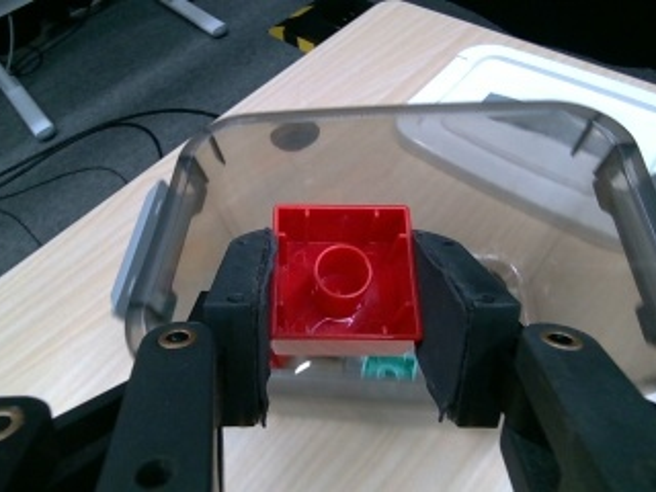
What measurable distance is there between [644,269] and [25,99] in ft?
6.204

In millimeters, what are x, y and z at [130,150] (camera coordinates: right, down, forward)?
(-638, -307, 1396)

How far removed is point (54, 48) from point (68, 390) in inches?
79.37

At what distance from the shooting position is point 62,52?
1779 mm

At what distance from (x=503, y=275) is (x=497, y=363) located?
272 millimetres

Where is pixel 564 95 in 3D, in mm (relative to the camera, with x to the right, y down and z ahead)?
(220, -141, 426)

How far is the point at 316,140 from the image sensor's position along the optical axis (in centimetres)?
27.0

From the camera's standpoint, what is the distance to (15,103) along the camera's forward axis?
1536mm

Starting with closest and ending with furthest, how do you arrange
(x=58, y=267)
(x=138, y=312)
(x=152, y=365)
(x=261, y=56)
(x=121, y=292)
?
(x=152, y=365) → (x=138, y=312) → (x=121, y=292) → (x=58, y=267) → (x=261, y=56)

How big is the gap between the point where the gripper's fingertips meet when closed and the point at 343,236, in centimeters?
1.0

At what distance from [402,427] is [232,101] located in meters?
1.388

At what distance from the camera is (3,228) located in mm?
1265

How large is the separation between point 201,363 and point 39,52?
2.269 metres

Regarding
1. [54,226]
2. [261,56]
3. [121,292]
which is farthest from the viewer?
[261,56]

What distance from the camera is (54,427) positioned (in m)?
0.059

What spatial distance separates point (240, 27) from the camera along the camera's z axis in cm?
172.6

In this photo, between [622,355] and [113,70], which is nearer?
[622,355]

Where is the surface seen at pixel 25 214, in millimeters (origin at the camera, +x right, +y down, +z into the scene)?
(-914, -96, 1287)

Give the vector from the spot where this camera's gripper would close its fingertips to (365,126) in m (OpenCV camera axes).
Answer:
(0.018, -0.077, 0.146)

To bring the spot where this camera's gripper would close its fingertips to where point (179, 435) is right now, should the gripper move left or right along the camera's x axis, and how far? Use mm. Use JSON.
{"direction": "left", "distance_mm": 21}

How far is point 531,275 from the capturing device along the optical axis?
1.082 ft

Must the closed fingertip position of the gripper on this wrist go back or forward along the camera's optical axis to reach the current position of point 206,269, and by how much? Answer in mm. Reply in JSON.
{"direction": "forward", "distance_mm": 153}

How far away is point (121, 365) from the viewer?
321 mm

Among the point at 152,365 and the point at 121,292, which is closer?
the point at 152,365

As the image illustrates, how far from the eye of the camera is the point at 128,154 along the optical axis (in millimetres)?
1385

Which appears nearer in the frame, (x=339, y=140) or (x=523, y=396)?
(x=523, y=396)

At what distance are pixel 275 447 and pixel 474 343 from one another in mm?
241
